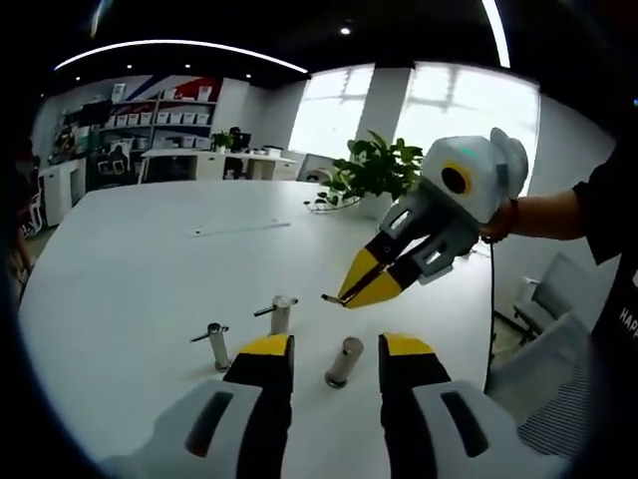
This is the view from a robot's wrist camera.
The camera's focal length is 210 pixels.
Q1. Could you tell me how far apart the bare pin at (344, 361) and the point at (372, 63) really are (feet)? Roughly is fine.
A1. Approximately 13 feet.

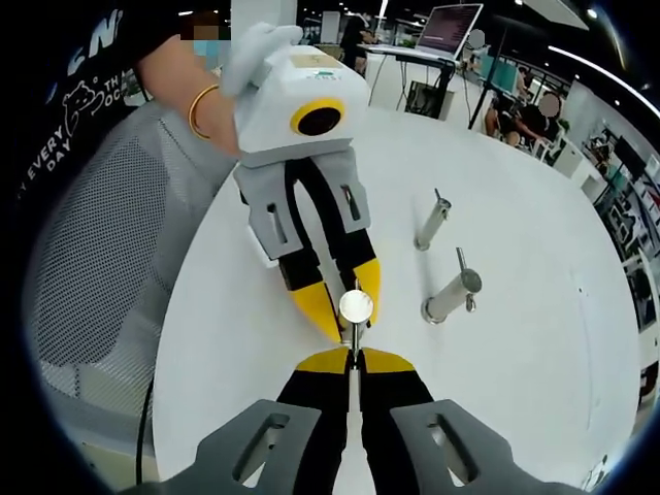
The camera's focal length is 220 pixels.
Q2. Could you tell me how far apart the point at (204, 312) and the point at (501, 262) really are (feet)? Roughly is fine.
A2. Approximately 1 foot.

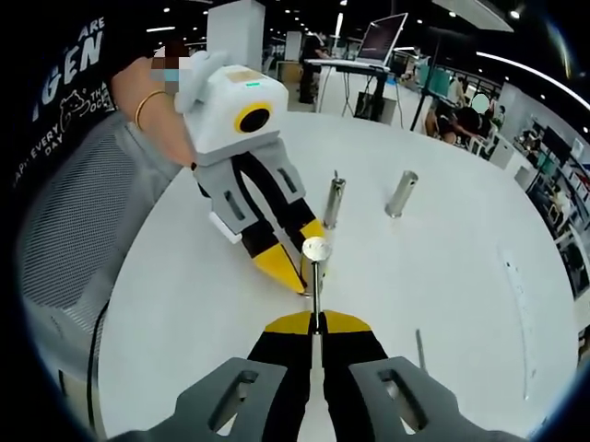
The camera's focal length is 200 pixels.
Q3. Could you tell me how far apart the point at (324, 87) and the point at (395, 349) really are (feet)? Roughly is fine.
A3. Approximately 7 feet.

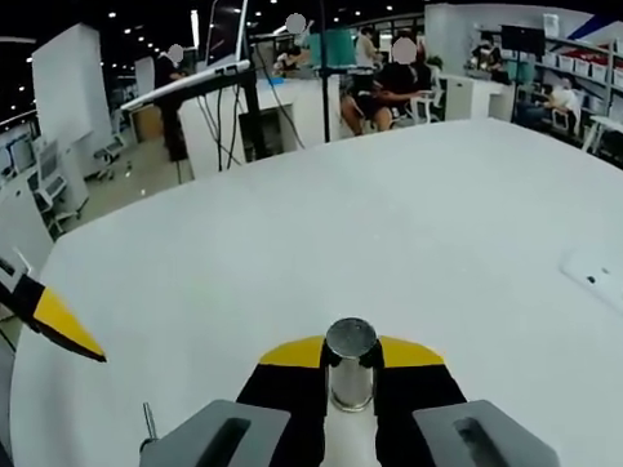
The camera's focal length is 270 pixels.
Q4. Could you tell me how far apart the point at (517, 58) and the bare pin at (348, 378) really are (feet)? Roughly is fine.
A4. Approximately 13 feet.

